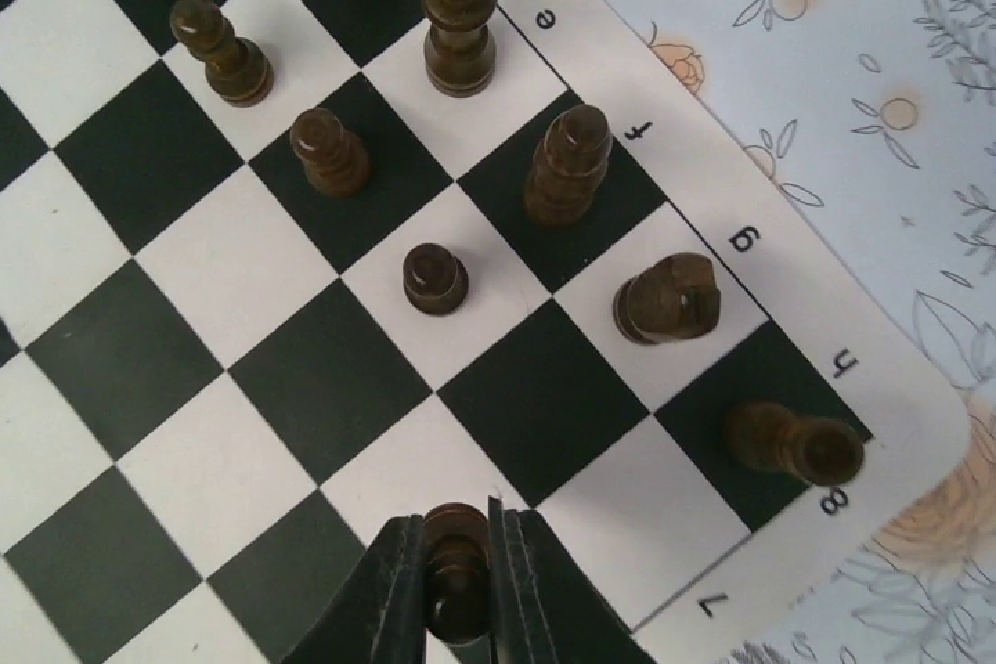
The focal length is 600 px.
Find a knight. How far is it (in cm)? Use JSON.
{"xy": [666, 298], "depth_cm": 11.3}
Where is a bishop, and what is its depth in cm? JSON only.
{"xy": [567, 163], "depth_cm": 11.1}
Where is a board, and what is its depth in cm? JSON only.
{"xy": [281, 374], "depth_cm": 14.7}
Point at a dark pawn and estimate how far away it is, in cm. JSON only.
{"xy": [457, 570], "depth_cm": 8.8}
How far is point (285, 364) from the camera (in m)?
0.15
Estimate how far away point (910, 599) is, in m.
0.14
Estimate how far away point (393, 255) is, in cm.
14.7
